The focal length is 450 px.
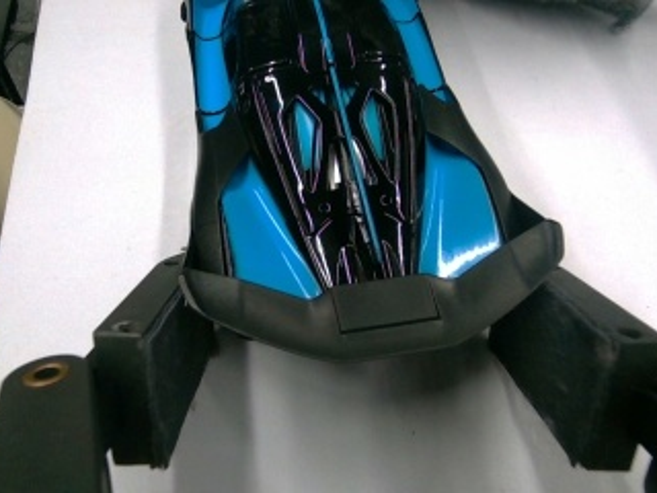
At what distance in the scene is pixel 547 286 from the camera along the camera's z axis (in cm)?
7.7

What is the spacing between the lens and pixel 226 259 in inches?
2.88

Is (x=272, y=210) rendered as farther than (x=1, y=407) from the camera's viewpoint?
Yes

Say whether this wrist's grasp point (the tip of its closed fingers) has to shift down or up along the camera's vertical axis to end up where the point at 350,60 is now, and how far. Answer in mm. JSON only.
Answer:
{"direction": "up", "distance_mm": 43}

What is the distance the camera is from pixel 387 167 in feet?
0.262

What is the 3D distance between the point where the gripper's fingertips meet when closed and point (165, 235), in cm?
4.8

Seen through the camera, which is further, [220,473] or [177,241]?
[177,241]

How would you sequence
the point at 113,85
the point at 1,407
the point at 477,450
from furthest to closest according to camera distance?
the point at 113,85 → the point at 477,450 → the point at 1,407

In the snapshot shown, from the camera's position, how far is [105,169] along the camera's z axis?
12.3cm

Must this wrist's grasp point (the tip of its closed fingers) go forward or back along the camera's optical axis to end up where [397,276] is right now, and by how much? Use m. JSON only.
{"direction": "back", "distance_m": 0.041}

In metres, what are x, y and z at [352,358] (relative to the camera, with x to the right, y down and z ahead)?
(0.003, 0.016, 0.063)

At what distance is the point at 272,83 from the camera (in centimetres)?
8.5

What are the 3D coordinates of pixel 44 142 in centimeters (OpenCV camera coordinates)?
(-8.3, -3.0, 12.6)

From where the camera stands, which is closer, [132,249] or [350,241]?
[350,241]

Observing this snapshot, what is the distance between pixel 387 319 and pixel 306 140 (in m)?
0.036

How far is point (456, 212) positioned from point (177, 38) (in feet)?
0.391

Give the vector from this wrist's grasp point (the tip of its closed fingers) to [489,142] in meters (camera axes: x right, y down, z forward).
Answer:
(0.044, -0.037, 0.021)

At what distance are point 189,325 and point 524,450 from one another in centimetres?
7.5

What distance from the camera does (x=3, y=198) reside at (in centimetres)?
22.3

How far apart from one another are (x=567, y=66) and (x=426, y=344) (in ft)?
0.425

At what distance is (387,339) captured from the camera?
6.3 centimetres

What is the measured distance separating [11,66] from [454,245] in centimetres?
129.2

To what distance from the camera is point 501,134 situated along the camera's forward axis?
0.135 metres

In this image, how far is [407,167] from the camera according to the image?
8.0 cm

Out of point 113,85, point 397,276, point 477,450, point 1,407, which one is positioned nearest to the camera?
point 1,407

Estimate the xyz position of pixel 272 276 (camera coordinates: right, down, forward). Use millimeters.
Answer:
(-9, 5, 71)
